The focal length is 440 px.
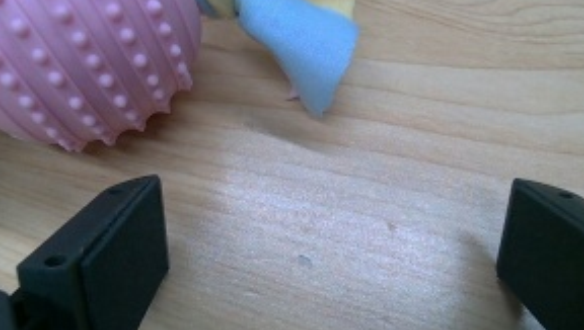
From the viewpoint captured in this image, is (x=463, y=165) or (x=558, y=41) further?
(x=558, y=41)

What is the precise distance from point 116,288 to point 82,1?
0.163 feet

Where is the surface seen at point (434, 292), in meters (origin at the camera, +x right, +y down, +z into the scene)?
(0.032, 0.028, 0.096)

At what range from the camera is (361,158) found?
114mm

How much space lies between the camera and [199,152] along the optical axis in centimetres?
11.5

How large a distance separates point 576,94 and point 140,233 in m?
0.121

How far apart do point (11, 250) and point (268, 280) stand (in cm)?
6.1

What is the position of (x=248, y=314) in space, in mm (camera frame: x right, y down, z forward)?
(-9, 33, 94)

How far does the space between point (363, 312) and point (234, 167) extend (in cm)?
4.8

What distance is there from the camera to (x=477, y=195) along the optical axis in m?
0.108

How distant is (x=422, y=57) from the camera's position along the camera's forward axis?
0.431 feet

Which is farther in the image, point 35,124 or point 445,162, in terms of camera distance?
point 445,162

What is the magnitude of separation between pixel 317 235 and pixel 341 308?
0.058 ft

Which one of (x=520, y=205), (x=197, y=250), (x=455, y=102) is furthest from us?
(x=455, y=102)

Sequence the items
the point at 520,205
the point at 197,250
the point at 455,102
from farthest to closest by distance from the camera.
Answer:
1. the point at 455,102
2. the point at 197,250
3. the point at 520,205

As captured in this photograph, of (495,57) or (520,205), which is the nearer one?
(520,205)

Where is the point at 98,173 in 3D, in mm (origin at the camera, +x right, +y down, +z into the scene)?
(-49, 2, 113)

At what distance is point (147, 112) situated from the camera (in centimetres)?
9.9

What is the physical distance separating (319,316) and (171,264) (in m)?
0.036

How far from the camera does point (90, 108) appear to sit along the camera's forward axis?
8.8cm

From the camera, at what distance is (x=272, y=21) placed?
0.340ft

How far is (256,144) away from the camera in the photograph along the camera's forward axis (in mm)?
116

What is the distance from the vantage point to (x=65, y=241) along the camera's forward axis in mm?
61
